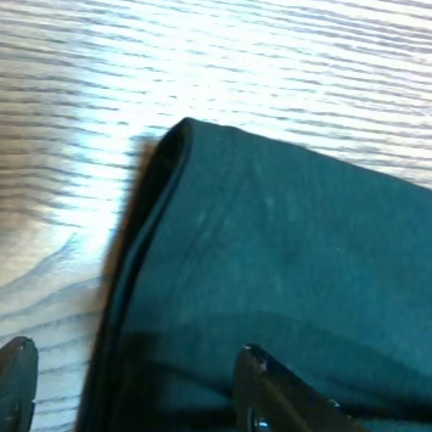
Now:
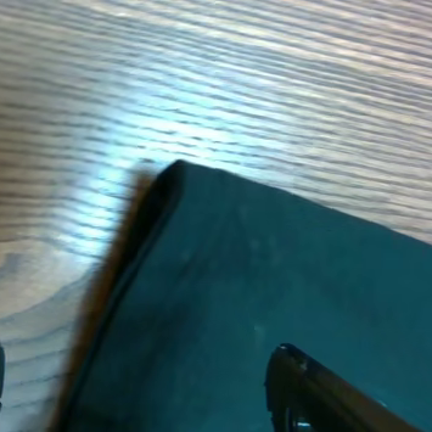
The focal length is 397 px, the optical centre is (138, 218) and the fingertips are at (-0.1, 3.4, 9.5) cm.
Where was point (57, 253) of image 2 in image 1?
[34, 224]
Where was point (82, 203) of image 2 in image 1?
[57, 171]
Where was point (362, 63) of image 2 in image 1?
[342, 6]
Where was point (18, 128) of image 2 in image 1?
out of view
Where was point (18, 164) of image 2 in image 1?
out of view
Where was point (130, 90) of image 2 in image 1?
[99, 50]
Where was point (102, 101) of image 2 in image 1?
[70, 63]
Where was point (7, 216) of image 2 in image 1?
out of view
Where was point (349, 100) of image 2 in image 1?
[331, 47]
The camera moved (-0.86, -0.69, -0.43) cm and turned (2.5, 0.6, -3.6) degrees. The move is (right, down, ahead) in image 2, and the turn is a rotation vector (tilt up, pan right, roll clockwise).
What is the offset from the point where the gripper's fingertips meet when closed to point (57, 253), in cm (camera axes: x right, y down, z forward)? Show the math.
Match in image 1: (34, 224)
Lens distortion: small
With the camera's turn undone = (34, 224) rotated by (-2.5, -0.6, 3.6) degrees = (29, 235)
Shift in x = 29 - 57 = -28 px
Pixels from centre = 29 - 138 = -109 px
Depth = (focal length * move right - pixels from centre * move ahead) / shift = (397 * (-0.86) - (-109) * (-0.43)) / (-28) = (-341.42 - 46.87) / (-28) = -388.29 / (-28) = 13.9 cm
Right of the camera = (x - centre x) * depth / focal length = (57 - 138) * 13.9 / 397 = -2.8 cm
Down from the camera = (y - centre y) * depth / focal length = (253 - 218) * 13.9 / 397 = 1.2 cm
From the fingertips = (right, down, depth) - fingertips = (-2.8, 1.2, 13.9) - (-0.1, 3.4, 9.5) = (-2.7, -2.2, 4.4) cm
Would the fingertips close on that exact spot? no
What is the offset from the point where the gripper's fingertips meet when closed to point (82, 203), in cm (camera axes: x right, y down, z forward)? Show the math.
Match in image 1: (57, 171)
Lens distortion: small
With the camera's turn undone = (57, 171) rotated by (-2.5, -0.6, 3.6) degrees = (56, 183)
Shift in x = 56 - 82 = -26 px
Pixels from centre = 56 - 138 = -82 px
Depth = (focal length * move right - pixels from centre * move ahead) / shift = (397 * (-0.86) - (-82) * (-0.43)) / (-26) = (-341.42 - 35.26) / (-26) = -376.68 / (-26) = 14.5 cm
Right of the camera = (x - centre x) * depth / focal length = (82 - 138) * 14.5 / 397 = -2.0 cm
Down from the camera = (y - centre y) * depth / focal length = (203 - 218) * 14.5 / 397 = -0.5 cm
From the fingertips = (right, down, depth) - fingertips = (-2.0, -0.5, 14.5) - (-0.1, 3.4, 9.5) = (-1.9, -3.9, 5.0) cm
Would the fingertips close on that exact spot? no
